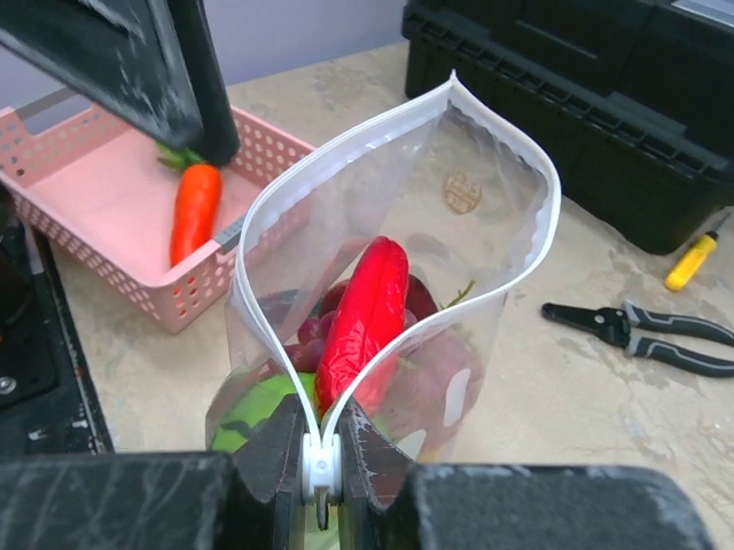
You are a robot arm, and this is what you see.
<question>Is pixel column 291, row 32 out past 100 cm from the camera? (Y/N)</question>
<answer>N</answer>
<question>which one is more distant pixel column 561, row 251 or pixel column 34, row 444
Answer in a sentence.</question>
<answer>Depth comparison of pixel column 561, row 251 and pixel column 34, row 444: the farther is pixel column 561, row 251.</answer>
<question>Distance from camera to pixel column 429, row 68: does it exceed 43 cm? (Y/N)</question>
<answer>Y</answer>
